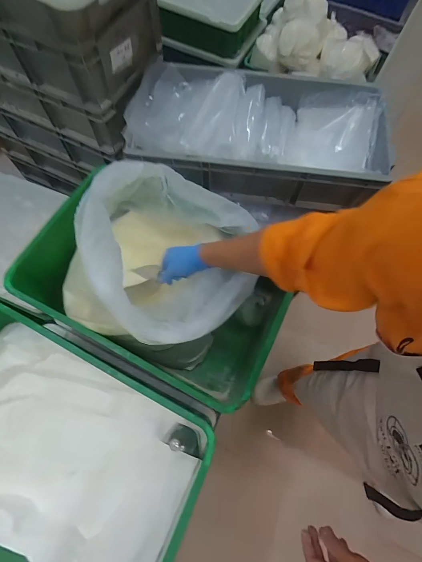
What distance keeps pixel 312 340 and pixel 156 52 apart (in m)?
1.08

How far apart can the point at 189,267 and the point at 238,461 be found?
0.90 m

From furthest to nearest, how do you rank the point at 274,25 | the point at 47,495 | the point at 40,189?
the point at 274,25
the point at 40,189
the point at 47,495

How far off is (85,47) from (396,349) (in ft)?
2.73

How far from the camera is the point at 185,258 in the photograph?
2.140ft

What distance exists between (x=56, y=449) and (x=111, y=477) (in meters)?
0.15

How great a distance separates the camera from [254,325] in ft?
2.82

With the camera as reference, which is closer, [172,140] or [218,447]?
[172,140]

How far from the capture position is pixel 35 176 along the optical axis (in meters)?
1.32

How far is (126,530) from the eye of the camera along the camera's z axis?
65.8cm

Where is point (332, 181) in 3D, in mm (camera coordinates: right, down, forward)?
(293, -240, 696)

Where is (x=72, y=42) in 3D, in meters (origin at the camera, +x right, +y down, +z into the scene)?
(-0.302, -0.521, 0.634)

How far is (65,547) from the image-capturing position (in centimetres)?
62.8

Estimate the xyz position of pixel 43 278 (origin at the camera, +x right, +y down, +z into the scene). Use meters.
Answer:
(-0.426, -0.008, 0.739)

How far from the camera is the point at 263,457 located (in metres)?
1.14

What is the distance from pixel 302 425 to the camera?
1178 millimetres

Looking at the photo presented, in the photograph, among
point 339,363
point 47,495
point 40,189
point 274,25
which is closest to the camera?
point 339,363

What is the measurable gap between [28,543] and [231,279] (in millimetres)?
707

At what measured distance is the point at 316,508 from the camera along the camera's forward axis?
1.04 m

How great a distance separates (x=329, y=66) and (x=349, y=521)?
68.33 inches

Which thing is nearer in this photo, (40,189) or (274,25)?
(40,189)

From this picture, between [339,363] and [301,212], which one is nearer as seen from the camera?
[339,363]

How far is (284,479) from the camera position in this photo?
1.10 meters
